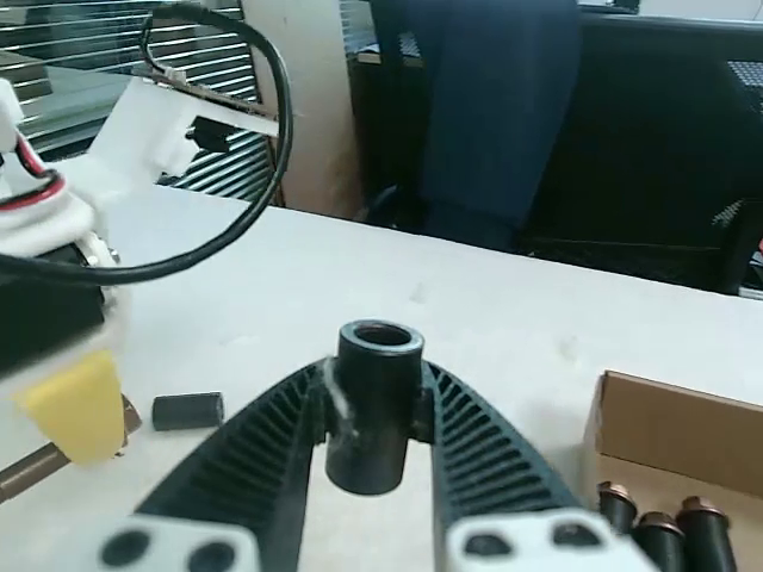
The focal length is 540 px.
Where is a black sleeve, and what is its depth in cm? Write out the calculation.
Location: (378, 453)
Opposite edges: (370, 495), (373, 320)
Size in the image = sqrt((373 - 370)^2 + (495 - 320)^2) = 175 px
Physical size: about 4.2 cm
Depth = focal length * physical size / size in the image = 540 * 4.2 / 175 = 13.0 cm
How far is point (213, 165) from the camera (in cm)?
112.6
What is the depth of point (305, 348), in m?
0.359
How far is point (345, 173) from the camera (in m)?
1.743
